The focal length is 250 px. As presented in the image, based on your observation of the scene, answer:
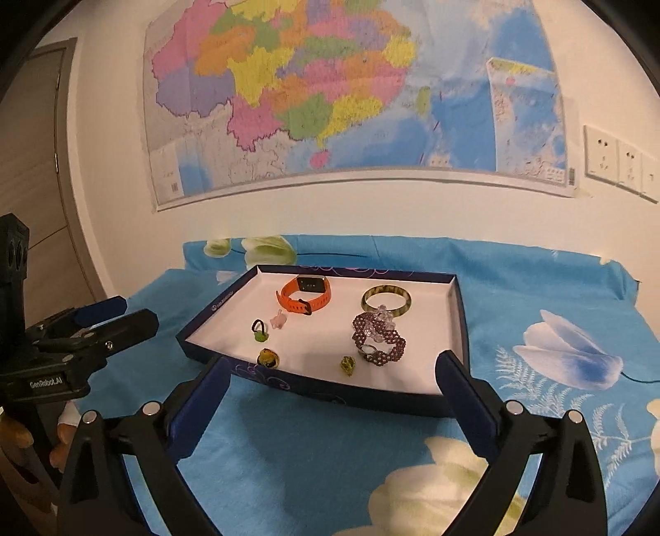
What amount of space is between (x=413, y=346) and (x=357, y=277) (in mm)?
134

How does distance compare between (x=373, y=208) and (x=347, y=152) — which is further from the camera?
(x=373, y=208)

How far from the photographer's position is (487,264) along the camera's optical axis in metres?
0.335

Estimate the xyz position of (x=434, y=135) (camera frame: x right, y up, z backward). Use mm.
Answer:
(148, 217, -297)

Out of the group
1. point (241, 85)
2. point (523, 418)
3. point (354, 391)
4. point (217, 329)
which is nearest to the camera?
point (523, 418)

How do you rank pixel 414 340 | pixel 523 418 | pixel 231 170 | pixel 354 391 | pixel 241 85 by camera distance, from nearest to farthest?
pixel 523 418 < pixel 354 391 < pixel 414 340 < pixel 241 85 < pixel 231 170

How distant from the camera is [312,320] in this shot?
0.980 ft

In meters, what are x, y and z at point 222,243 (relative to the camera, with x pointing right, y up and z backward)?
(-0.236, 0.091, -0.505)

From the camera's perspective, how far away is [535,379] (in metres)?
0.169

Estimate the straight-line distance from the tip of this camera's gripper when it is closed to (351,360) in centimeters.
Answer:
11.3

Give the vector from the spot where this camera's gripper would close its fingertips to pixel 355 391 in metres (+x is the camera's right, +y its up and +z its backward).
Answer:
(0.016, -0.042, -0.048)

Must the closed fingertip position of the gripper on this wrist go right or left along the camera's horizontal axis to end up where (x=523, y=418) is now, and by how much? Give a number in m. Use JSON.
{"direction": "right", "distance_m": 0.057}

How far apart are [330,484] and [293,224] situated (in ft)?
1.334

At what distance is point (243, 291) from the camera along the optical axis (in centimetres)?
36.2

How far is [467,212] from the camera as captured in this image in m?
0.336

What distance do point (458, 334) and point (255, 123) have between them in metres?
0.452

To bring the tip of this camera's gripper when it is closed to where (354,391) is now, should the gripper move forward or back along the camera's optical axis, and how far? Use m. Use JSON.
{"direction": "forward", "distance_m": 0.049}

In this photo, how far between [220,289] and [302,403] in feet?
0.881

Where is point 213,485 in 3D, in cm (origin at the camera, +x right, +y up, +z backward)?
(-8.9, -15.1, -13.0)

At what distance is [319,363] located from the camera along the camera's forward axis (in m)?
0.239

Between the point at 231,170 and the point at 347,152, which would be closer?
the point at 347,152

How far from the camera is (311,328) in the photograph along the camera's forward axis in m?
0.287

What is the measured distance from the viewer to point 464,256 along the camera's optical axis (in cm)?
34.6

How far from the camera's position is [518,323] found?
0.236m

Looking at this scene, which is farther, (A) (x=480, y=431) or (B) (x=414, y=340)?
(B) (x=414, y=340)

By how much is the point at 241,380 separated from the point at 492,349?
0.841 feet

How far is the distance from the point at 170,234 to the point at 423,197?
626 mm
